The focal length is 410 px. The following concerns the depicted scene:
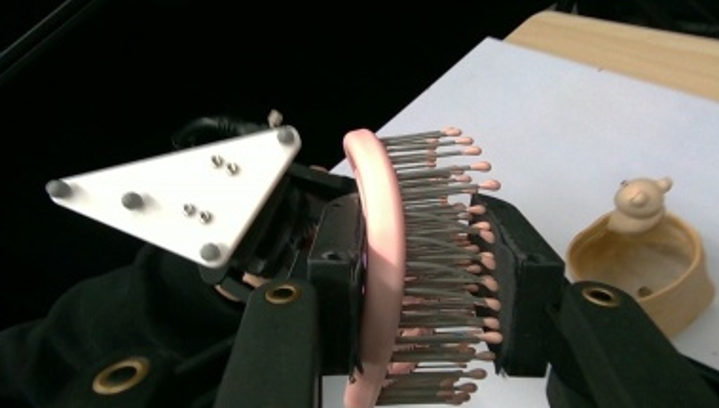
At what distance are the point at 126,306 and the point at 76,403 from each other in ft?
0.900

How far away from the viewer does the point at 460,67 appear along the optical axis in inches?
23.84

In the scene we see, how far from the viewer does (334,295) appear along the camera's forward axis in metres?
0.074

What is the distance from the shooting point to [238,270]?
0.685ft

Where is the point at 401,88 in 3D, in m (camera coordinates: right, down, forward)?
(0.130, -0.358, 1.262)

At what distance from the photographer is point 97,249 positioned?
108.1 centimetres

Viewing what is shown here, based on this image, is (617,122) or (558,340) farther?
(617,122)

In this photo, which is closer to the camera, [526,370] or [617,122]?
[526,370]

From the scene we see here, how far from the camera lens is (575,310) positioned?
0.065 meters

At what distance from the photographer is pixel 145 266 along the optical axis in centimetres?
29.3

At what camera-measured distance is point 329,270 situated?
73 millimetres

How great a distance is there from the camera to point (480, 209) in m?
0.101

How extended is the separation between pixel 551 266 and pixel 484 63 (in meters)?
0.568

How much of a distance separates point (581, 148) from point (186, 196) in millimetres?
390

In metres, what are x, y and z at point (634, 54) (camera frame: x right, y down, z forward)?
(0.331, -0.180, 0.476)

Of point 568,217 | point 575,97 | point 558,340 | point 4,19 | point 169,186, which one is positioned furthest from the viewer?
point 4,19

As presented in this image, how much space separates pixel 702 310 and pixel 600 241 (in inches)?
3.04

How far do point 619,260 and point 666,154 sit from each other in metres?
0.138

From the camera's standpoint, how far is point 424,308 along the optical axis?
93 millimetres

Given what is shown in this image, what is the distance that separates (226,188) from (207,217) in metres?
0.013

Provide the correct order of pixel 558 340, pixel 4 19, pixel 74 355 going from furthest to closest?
1. pixel 4 19
2. pixel 74 355
3. pixel 558 340

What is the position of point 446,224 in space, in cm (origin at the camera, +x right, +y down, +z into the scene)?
(2.1, 0.5, 9.8)
